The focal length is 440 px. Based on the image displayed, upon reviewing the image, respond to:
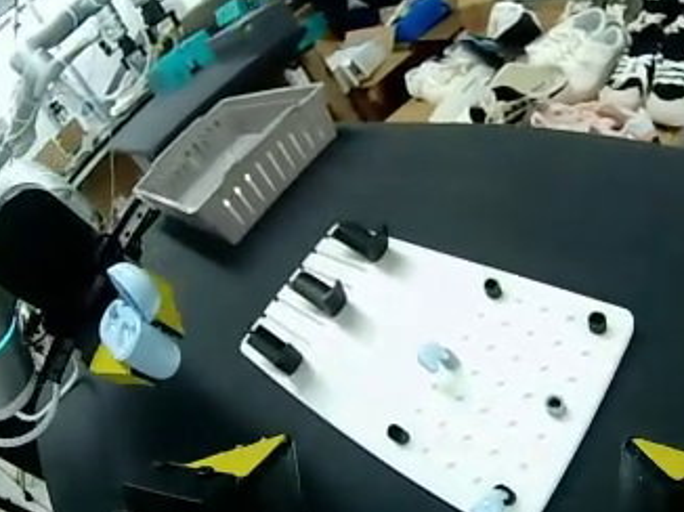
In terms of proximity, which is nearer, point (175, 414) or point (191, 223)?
point (175, 414)

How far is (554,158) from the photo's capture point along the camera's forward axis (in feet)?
1.22

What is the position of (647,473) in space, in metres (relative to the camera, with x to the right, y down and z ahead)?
(0.062, 0.047, 0.069)

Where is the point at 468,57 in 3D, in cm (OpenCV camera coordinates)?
(29.0, -50.2, 99.6)

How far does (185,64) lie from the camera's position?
2.01 metres

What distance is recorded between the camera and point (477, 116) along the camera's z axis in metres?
0.81

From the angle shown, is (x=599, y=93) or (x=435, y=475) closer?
(x=435, y=475)

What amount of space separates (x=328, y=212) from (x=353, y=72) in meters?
1.50

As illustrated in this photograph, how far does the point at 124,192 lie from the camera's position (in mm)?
3095

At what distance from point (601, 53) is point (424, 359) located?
33.84 inches

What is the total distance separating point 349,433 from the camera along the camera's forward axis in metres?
0.29

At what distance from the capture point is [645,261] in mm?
257

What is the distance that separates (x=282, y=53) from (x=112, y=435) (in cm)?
137.2

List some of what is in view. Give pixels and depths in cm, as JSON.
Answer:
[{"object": "board", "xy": [540, 336], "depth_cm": 25.8}, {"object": "held case", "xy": [141, 336], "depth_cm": 19.4}]

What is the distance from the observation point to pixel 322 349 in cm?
35.3

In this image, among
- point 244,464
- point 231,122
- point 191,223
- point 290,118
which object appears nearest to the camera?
point 244,464

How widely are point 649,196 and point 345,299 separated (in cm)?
26.3

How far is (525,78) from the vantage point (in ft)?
2.48
